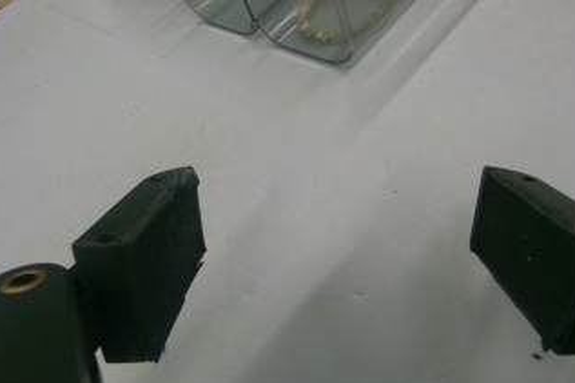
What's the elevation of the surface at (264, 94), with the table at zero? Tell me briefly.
Its height is 0.0 inches.
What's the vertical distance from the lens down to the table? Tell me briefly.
The camera is at 4.4 inches.
